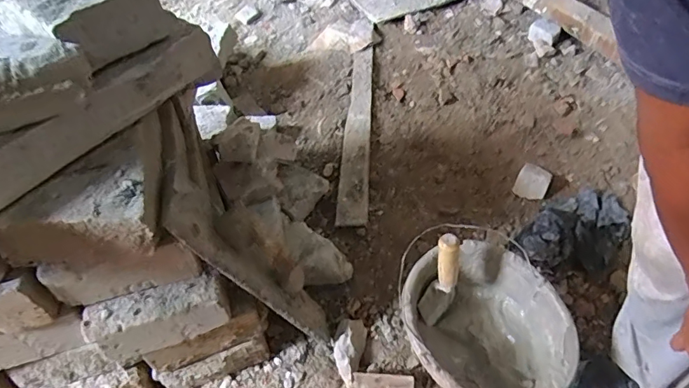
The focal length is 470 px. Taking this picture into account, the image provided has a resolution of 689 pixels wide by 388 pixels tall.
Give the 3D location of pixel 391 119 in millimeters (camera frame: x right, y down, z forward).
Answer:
(141, -222, 1387)

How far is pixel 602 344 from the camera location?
0.928m

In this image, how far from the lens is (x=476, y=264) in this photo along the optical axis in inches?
34.50

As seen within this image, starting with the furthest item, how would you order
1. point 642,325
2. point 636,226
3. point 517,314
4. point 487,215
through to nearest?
1. point 487,215
2. point 517,314
3. point 642,325
4. point 636,226

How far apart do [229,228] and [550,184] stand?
840 mm

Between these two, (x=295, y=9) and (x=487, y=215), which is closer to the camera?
(x=487, y=215)

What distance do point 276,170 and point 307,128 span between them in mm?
270

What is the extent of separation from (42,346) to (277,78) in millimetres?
1074

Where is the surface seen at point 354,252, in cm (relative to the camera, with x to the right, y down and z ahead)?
(2.3, 13.6, 109.4)

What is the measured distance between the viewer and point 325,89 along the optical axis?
1.517 m

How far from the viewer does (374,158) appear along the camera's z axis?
1269 mm

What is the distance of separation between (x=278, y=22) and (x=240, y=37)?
161 mm

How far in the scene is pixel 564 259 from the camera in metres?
1.007

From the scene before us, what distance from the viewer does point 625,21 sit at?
1.032 ft

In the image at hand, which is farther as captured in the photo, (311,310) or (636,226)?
(311,310)

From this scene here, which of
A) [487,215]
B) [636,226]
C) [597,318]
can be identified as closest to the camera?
[636,226]

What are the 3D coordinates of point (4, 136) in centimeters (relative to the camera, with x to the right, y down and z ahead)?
(-38.9, -6.6, 53.7)

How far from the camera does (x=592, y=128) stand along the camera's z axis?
4.366 feet

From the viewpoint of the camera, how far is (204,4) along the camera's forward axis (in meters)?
1.958

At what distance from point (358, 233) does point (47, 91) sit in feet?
2.373

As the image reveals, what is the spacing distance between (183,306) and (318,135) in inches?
30.14

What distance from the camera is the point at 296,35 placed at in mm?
1742

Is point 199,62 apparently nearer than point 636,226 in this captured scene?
No
